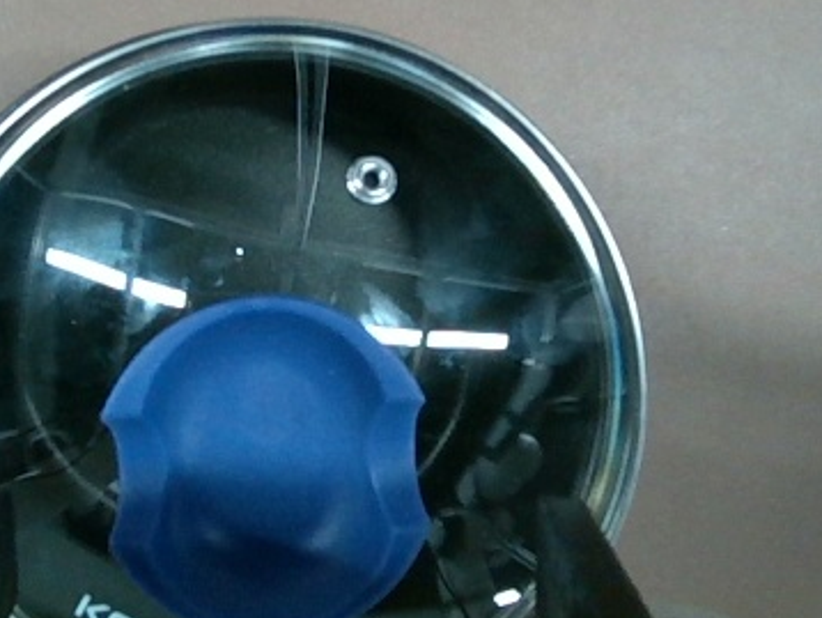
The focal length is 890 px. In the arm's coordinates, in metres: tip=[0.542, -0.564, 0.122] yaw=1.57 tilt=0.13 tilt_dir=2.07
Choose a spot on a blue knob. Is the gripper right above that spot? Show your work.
Blue knob: at (272, 520)
Where the gripper would land: (277, 546)
Error right in the image ≈ -0.001 m
Error up in the image ≈ 0.005 m
Image right, in the arm's axes = (cos(yaw), sin(yaw)) = (cos(1.57), sin(1.57)) = (0.001, 1.000)
Image up, in the arm's axes = (-sin(yaw), cos(yaw)) = (-1.000, 0.001)
Move = error right × image right + error up × image up = -0.001 × (0.001, 1.000) + 0.005 × (-1.000, 0.001) = (-0.005, -0.001) m
Target = tip + move = (0.542, -0.564) + (-0.005, -0.001) = (0.537, -0.565) m
Distance to move = √((-0.005)² + (-0.001)²) = 0.005 m
Lined up (within 0.02 m)? 0.005 < 0.02, so yes
